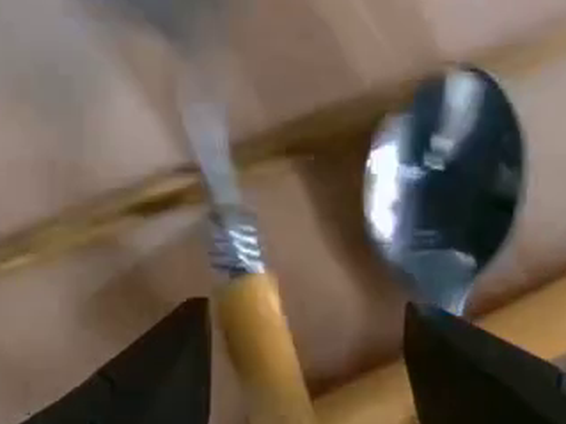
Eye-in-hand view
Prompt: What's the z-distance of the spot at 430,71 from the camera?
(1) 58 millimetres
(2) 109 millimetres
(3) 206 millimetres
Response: 2

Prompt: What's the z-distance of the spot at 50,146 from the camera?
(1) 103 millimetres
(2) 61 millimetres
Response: 1

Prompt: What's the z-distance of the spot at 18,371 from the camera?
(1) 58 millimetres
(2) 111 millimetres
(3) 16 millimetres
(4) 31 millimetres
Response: 2

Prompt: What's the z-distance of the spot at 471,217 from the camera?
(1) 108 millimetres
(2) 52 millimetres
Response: 1

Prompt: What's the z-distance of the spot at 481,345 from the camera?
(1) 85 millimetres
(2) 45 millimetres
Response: 1

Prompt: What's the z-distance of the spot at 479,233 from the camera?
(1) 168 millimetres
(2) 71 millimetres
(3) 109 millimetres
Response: 3

